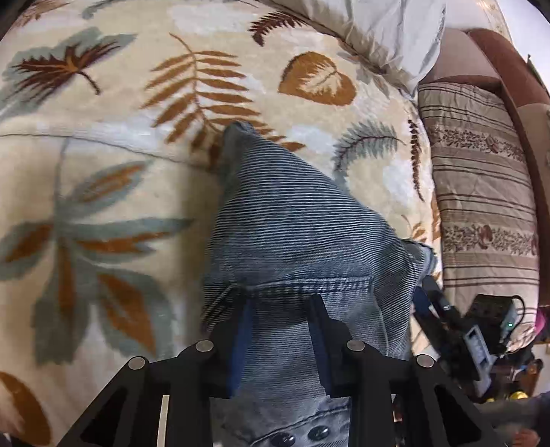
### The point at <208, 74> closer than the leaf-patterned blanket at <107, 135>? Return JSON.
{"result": false}

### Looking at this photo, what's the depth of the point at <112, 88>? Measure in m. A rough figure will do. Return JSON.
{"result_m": 0.13}

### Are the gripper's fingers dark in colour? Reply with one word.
Yes

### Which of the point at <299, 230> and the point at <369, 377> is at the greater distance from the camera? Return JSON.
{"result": "point at <299, 230>"}

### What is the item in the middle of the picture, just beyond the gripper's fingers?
A blue denim garment

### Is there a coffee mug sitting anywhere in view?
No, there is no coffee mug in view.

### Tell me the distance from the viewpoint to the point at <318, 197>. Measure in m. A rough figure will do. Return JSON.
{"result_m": 0.14}

